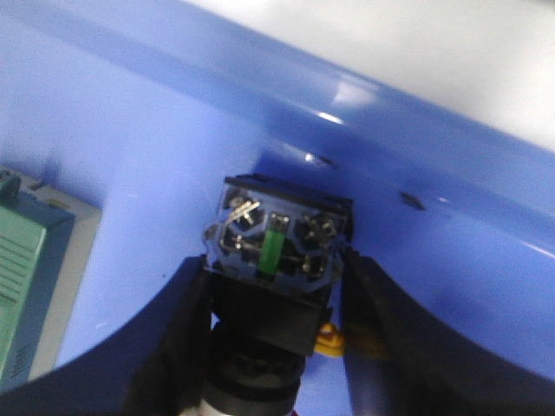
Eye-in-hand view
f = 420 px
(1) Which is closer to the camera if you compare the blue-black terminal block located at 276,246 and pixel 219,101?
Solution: The blue-black terminal block located at 276,246, it seems.
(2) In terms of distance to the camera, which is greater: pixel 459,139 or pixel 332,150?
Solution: I'd go with pixel 332,150.
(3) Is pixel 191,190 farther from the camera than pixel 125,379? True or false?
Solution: true
